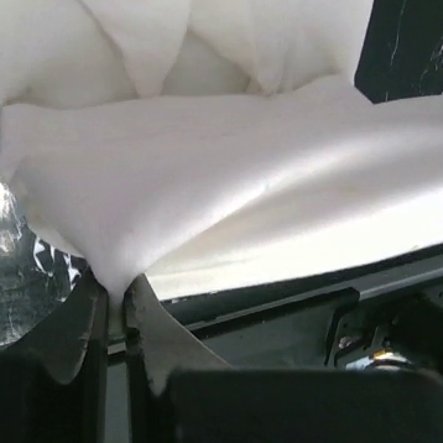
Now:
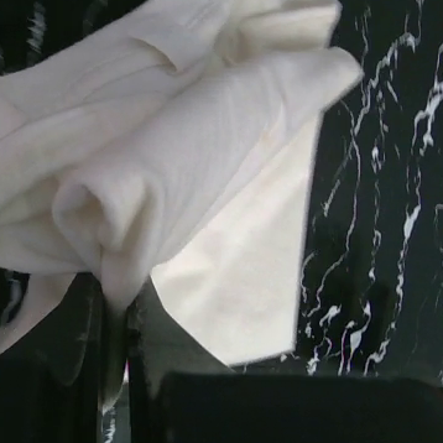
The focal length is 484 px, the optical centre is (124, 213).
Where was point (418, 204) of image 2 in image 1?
out of view
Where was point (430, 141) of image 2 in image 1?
out of view
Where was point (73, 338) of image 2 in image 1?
on the gripper
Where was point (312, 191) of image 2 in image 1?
out of view
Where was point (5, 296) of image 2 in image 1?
out of view
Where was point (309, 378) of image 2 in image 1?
on the gripper
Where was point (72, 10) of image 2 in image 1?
out of view
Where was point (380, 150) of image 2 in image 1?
out of view
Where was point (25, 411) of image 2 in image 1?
on the gripper
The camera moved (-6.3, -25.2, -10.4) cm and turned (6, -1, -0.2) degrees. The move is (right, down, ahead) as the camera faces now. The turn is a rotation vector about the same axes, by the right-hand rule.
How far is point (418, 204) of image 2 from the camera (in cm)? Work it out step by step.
In image 1: out of view, so can't triangulate
Estimated depth ≈ 39.8 cm
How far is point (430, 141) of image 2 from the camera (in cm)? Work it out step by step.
In image 1: out of view, so can't triangulate
Estimated depth ≈ 38.0 cm
